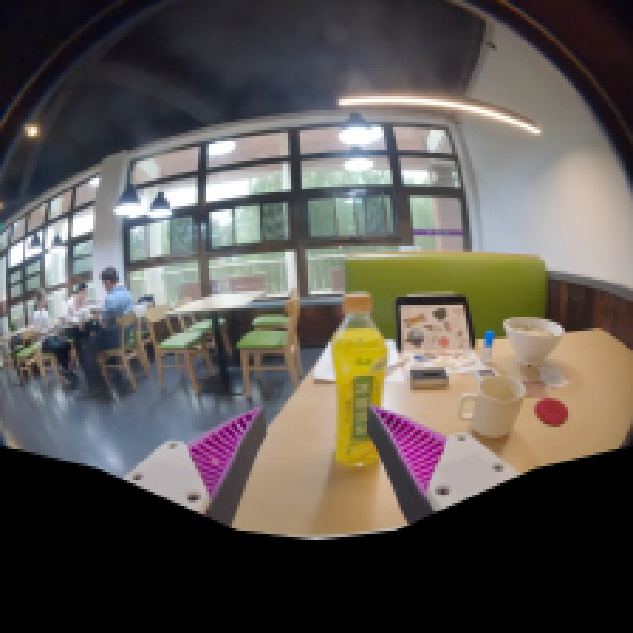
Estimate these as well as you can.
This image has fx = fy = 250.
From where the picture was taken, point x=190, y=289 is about 11 ft away.
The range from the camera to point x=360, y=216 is 10 ft.
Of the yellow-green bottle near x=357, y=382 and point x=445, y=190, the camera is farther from point x=445, y=190.
